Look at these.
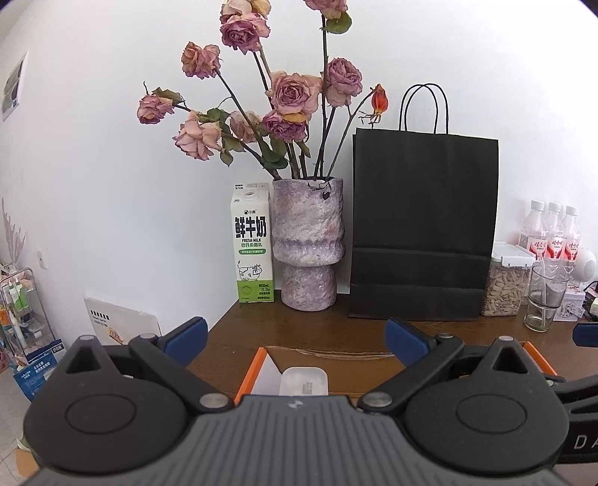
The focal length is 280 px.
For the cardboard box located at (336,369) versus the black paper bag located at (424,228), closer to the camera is the cardboard box.
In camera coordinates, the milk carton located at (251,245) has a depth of twenty-one inches.
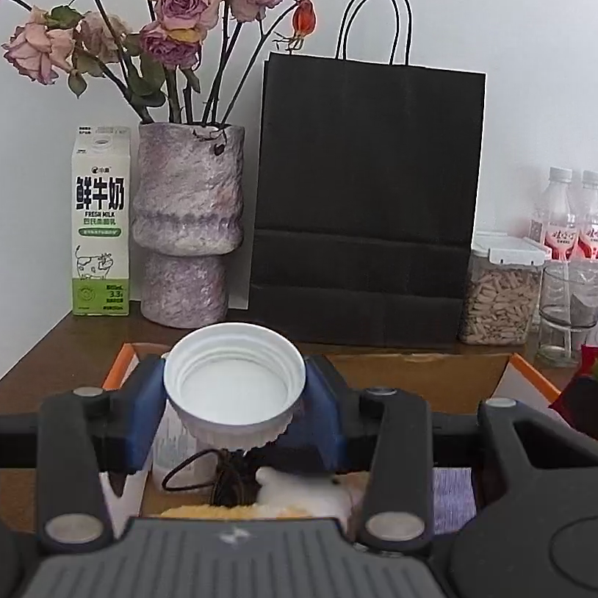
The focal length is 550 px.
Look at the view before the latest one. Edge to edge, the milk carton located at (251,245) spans three inches.
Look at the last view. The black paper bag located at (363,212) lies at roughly twenty-four inches from the camera.
